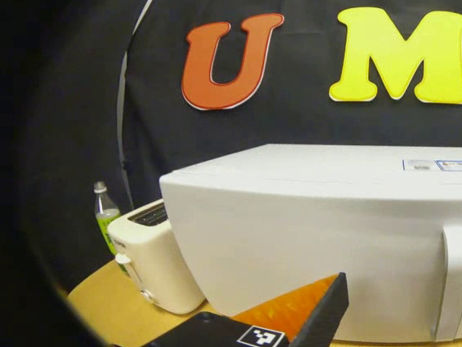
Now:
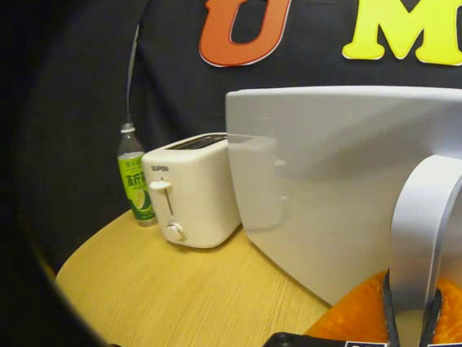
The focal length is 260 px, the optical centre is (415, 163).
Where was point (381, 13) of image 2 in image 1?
[373, 43]
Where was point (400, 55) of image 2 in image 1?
[396, 94]
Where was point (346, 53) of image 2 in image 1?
[334, 94]
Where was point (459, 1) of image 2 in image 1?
out of view
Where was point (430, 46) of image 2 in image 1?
[432, 80]
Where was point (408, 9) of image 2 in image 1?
[404, 36]
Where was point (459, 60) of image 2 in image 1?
out of view
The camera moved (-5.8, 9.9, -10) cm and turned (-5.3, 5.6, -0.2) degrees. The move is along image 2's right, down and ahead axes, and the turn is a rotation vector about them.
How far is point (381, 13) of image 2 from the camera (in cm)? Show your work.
Same point in image 1: (373, 43)
Lens distortion: too large to triangulate
Depth by eye ≈ 62.2 cm
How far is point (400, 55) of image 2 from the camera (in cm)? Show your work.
Same point in image 1: (396, 94)
Lens distortion: too large to triangulate
Depth by eye ≈ 66.1 cm
